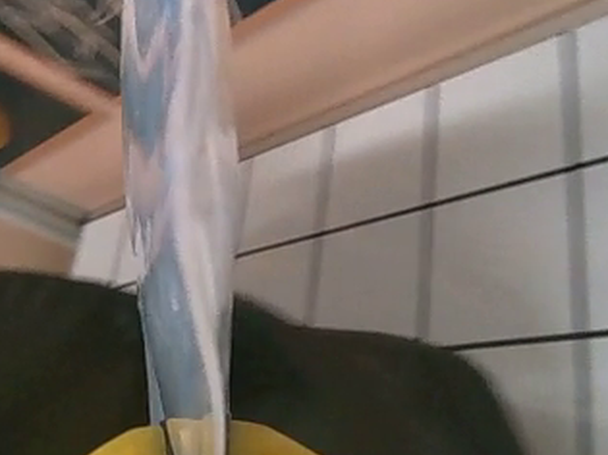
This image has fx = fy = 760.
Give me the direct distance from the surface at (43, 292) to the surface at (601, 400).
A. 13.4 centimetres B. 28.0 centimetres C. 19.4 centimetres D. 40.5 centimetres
B
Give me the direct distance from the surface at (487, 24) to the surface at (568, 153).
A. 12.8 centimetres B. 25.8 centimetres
A
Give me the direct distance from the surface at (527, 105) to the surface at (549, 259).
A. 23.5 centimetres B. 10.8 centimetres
B
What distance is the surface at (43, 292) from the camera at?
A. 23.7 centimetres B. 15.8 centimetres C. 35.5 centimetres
C
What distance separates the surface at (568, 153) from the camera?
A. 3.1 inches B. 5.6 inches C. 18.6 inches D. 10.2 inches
C
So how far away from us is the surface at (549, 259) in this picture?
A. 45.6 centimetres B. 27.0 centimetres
A
